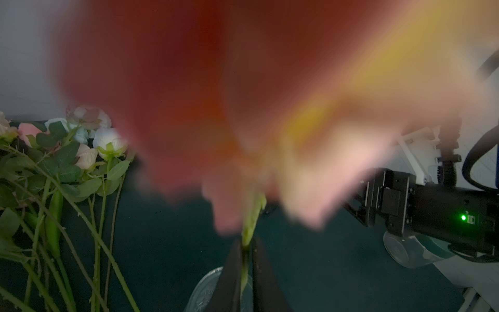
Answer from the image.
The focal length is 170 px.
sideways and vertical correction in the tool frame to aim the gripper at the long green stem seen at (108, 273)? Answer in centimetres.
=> 22.7 cm to the left, then 20.9 cm down.
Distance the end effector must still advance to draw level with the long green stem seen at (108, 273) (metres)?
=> 0.108 m.
